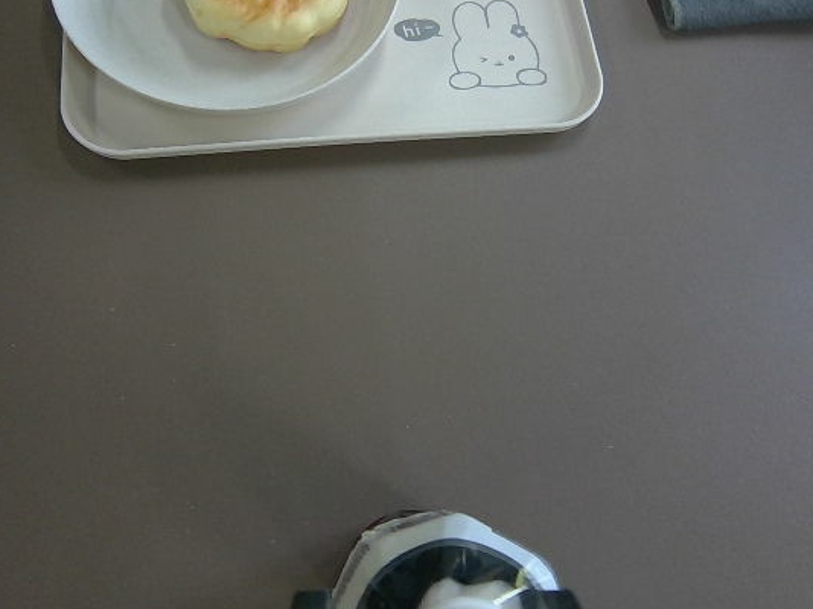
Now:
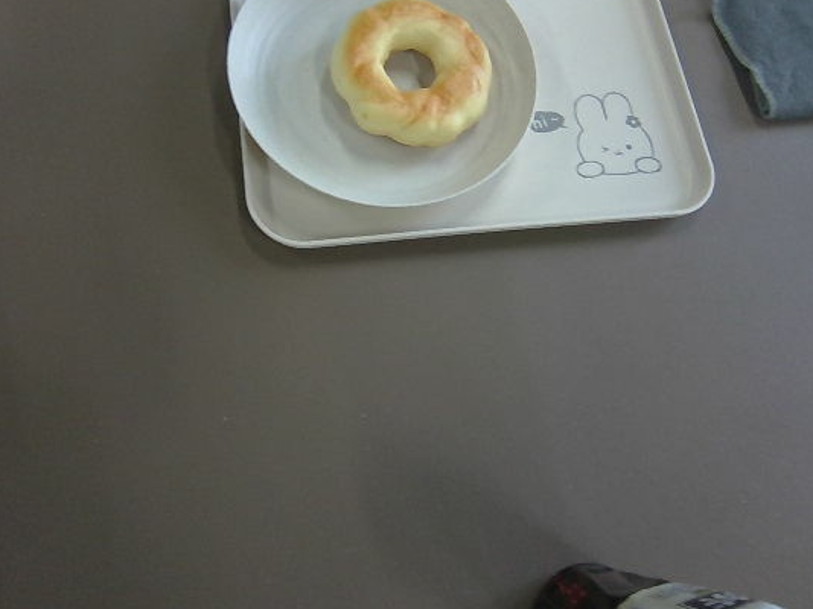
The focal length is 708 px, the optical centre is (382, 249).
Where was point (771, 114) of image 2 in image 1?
[676, 24]
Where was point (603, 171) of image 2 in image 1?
[480, 82]
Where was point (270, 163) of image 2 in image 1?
[93, 68]
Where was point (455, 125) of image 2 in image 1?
[304, 25]
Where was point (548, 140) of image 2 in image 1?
[420, 49]
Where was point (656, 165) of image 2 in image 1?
[541, 77]
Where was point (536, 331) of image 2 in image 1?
[388, 253]
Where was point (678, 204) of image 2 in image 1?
[561, 117]
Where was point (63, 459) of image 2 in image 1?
out of view
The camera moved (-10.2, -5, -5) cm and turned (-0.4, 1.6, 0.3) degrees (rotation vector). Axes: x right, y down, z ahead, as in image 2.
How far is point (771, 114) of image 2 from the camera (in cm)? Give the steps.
In image 1: (676, 24)
Lens distortion: small
Without the rotation = (676, 24) rotated by (0.4, -1.6, -0.3) degrees = (653, 20)
Shift in x = 653 - 771 = -118 px
Pixels from centre = 653 - 382 = 271 px
Depth = (focal length × move right - pixels from centre × move ahead) / shift = (708 × (-10.2) - 271 × (-5)) / (-118) = (-7221.6 - (-1355)) / (-118) = -5866.6 / (-118) = 49.7 cm
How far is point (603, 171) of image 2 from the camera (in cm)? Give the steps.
In image 1: (480, 82)
Lens distortion: small
Without the rotation = (480, 82) rotated by (0.4, -1.6, -0.3) degrees = (459, 77)
Shift in x = 459 - 603 = -144 px
Pixels from centre = 459 - 382 = 77 px
Depth = (focal length × move right - pixels from centre × move ahead) / shift = (708 × (-10.2) - 77 × (-5)) / (-144) = (-7221.6 - (-385)) / (-144) = -6836.6 / (-144) = 47.5 cm
